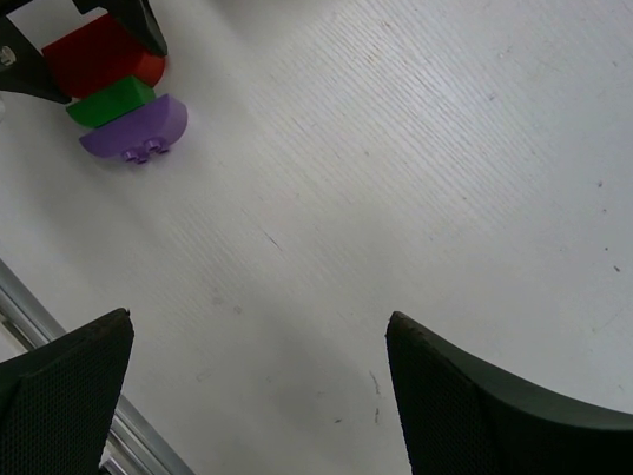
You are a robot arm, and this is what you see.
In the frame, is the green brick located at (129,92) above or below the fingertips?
Above.
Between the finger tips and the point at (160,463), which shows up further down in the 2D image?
The point at (160,463).
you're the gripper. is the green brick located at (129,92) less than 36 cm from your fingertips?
Yes.
